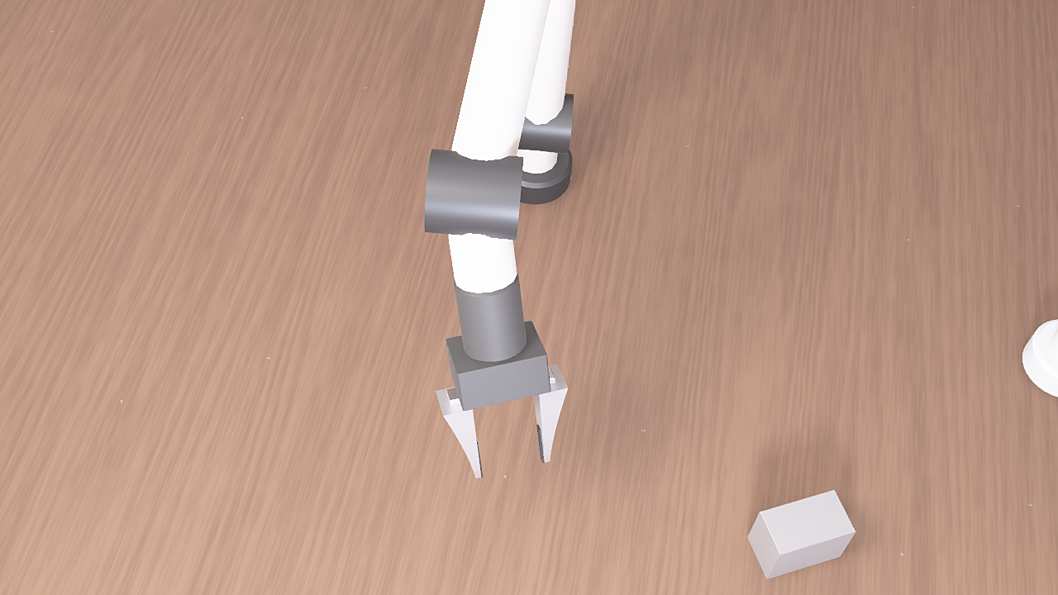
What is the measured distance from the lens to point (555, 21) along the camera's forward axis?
3.965 feet

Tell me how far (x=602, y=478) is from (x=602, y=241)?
0.278 metres

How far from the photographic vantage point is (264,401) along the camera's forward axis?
124.1cm

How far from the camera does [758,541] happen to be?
1.167 m

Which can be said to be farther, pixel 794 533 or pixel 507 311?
pixel 794 533

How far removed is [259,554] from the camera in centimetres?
115.3

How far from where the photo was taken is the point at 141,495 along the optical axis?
1178 millimetres

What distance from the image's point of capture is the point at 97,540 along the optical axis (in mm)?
1151

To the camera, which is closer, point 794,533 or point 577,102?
point 794,533

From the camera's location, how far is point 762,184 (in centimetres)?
143.4

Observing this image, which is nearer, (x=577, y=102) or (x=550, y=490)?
(x=550, y=490)

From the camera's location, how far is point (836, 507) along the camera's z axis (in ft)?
3.779

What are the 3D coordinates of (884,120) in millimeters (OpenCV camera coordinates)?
(411, -205, 1501)

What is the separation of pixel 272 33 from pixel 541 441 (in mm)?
691

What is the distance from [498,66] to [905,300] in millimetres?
610

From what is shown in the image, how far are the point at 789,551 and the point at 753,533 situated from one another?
5.4cm

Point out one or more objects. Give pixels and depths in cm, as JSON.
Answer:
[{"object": "box", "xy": [801, 534], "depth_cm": 113.5}]

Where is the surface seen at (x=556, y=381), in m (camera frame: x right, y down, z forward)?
(0.022, 0.068, 1.045)
